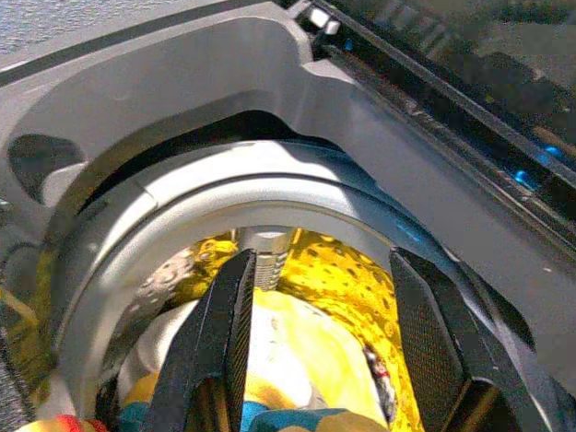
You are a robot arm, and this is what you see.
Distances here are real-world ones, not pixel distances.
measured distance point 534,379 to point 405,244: 0.156 m
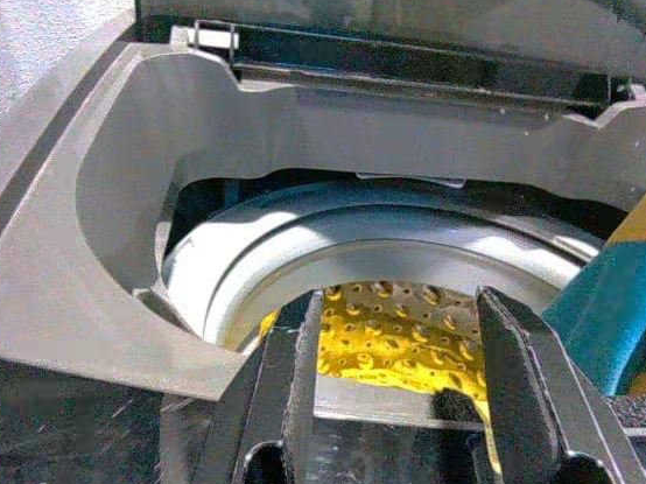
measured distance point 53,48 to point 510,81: 0.461 m
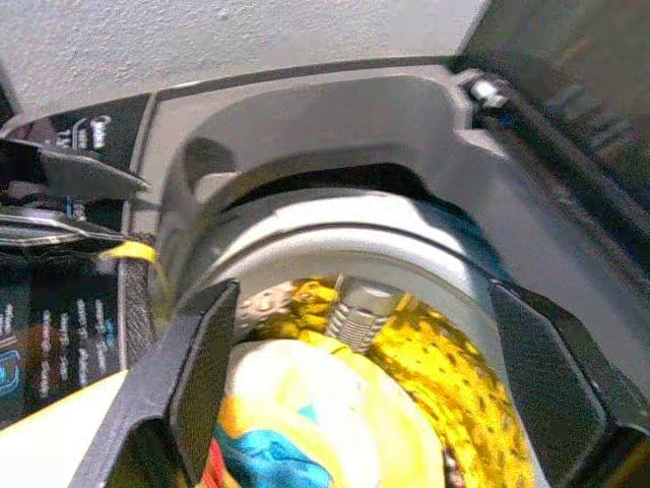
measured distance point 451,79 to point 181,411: 0.346 m
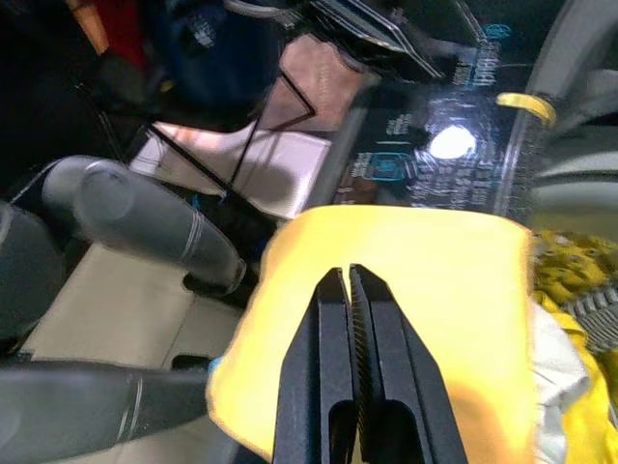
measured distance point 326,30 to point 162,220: 0.367 m
